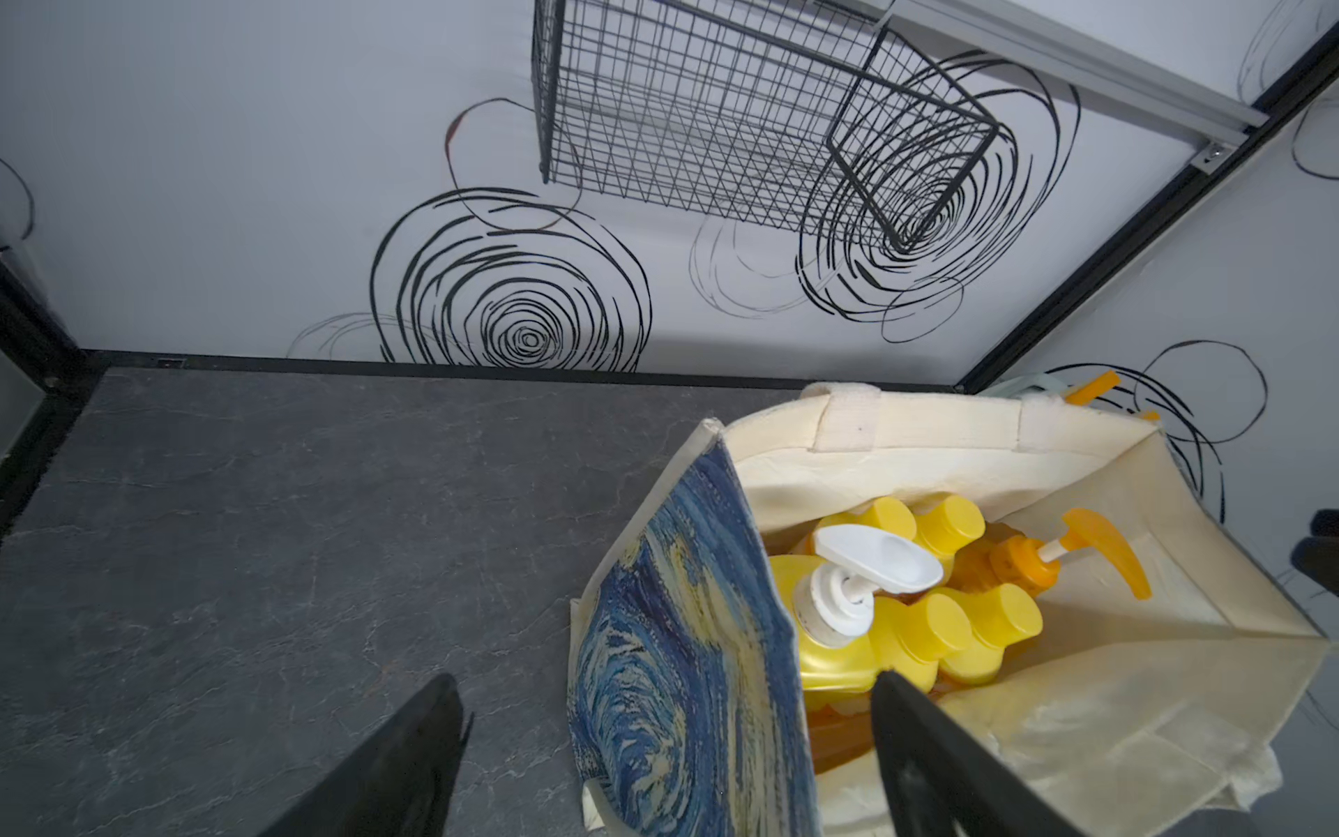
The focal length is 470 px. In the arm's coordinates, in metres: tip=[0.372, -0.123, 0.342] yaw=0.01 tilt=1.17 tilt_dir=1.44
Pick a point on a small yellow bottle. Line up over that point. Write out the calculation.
Small yellow bottle: pixel (1001, 612)
Where the gripper would land: (526, 791)
Gap right in the image ≈ 0.228 m
Gap up in the image ≈ 0.067 m
Image right, in the arm's axes = (cos(yaw), sin(yaw)) = (cos(0.01), sin(0.01)) = (1.000, 0.010)
Image up, in the arm's axes = (-sin(yaw), cos(yaw)) = (-0.010, 1.000)
Move = gap right × image right + gap up × image up = 0.228 × (1.000, 0.010) + 0.067 × (-0.010, 1.000) = (0.227, 0.069) m
New position = tip + move = (0.372, -0.123) + (0.227, 0.069) = (0.599, -0.054) m
Length of the move = √(0.227² + 0.069²) = 0.237 m
Already lined up (within 0.02 m)? 0.237 ≥ 0.02, so no
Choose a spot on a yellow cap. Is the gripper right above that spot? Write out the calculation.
Yellow cap: pixel (886, 513)
Where the gripper would land: (526, 791)
Gap right in the image ≈ 0.167 m
Gap up in the image ≈ 0.114 m
Image right, in the arm's axes = (cos(yaw), sin(yaw)) = (cos(0.01), sin(0.01)) = (1.000, 0.010)
Image up, in the arm's axes = (-sin(yaw), cos(yaw)) = (-0.010, 1.000)
Move = gap right × image right + gap up × image up = 0.167 × (1.000, 0.010) + 0.114 × (-0.010, 1.000) = (0.166, 0.116) m
New position = tip + move = (0.372, -0.123) + (0.166, 0.116) = (0.538, -0.007) m
Length of the move = √(0.166² + 0.116²) = 0.203 m
Lined up (within 0.02 m)? 0.203 ≥ 0.02, so no
